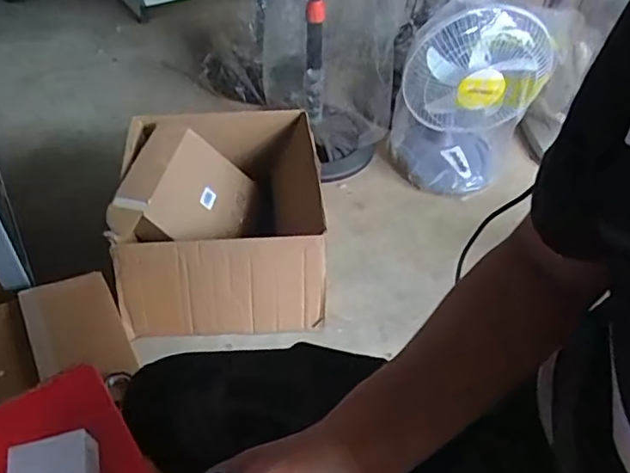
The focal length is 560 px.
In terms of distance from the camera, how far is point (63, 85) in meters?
1.755

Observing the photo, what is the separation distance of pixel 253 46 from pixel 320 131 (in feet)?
1.420

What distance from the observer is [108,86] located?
1885mm

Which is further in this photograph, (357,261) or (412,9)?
(412,9)

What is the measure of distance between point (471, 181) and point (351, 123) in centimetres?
36.3

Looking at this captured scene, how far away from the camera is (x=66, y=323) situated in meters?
1.010

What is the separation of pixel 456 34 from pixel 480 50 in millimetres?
67

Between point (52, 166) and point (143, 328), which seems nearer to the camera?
point (143, 328)

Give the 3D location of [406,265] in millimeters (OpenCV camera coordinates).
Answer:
(229, 72, 1396)

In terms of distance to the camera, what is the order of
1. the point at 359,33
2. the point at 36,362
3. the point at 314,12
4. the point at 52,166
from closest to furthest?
the point at 36,362
the point at 314,12
the point at 359,33
the point at 52,166

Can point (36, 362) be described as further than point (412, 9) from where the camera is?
No

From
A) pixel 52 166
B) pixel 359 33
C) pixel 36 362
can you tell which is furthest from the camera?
pixel 52 166

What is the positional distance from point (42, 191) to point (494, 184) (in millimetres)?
1363

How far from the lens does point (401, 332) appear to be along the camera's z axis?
1260 mm

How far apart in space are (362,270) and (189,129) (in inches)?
20.39

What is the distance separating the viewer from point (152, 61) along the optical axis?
1812 mm

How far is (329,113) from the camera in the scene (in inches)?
63.11

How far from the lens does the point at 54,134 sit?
5.483 ft

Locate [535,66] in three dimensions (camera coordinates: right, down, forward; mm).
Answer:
(503, -387, 1285)

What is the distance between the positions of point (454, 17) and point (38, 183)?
1307mm

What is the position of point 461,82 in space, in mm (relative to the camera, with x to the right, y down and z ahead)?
(341, -358, 1312)

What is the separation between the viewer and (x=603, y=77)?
0.328 metres

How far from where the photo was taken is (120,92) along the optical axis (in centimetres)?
187.7
